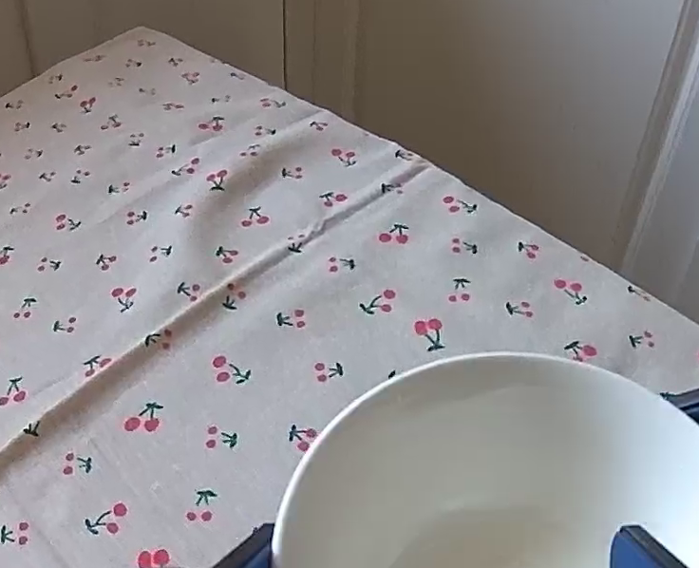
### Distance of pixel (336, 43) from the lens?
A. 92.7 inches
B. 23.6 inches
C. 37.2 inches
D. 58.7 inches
C. 37.2 inches

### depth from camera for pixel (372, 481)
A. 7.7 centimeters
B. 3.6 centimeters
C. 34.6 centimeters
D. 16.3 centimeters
D. 16.3 centimeters

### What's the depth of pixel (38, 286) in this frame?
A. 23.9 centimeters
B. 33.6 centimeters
B. 33.6 centimeters

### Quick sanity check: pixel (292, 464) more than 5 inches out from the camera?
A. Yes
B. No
A. Yes

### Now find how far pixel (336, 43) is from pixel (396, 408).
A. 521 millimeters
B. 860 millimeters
B. 860 millimeters

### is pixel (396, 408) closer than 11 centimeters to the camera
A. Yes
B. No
B. No

